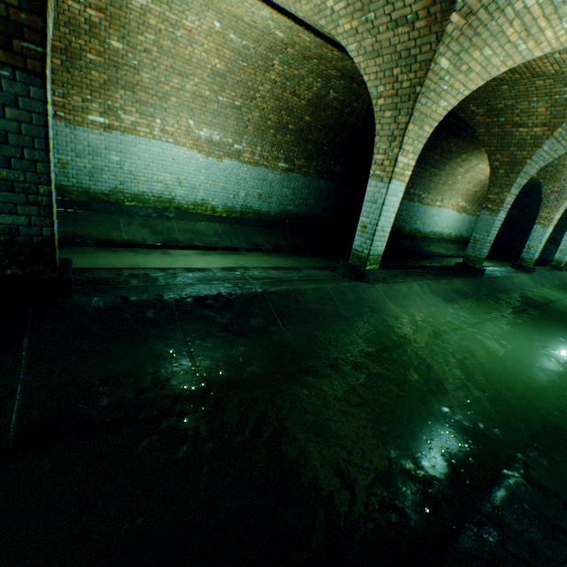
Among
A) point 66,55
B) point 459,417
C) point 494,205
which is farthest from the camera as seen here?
point 494,205

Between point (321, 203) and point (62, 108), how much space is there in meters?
7.68

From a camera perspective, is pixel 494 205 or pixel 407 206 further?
pixel 407 206

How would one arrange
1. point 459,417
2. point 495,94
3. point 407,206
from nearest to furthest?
point 459,417, point 495,94, point 407,206

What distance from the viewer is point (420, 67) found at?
4012 millimetres

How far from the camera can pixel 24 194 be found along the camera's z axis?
242 centimetres

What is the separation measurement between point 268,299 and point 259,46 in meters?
5.98

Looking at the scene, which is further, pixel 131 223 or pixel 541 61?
pixel 131 223

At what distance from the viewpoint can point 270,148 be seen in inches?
341

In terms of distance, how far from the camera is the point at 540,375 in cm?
424

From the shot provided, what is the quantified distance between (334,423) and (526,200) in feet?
76.9

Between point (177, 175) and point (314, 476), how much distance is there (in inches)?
301

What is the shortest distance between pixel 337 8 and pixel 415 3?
128cm

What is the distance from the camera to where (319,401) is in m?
2.81

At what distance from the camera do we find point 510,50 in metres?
4.08

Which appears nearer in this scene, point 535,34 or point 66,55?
point 535,34

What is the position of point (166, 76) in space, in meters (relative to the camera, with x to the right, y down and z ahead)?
(-2.64, -4.69, 6.43)

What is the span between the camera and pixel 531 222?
1892cm

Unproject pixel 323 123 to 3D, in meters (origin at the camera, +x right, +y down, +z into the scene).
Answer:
(1.27, -5.03, 8.92)

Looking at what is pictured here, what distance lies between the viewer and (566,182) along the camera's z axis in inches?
392

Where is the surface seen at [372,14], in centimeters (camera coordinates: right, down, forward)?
(126, -382, 403)

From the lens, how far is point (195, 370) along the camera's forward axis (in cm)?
268

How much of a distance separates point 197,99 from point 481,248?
8.67 metres
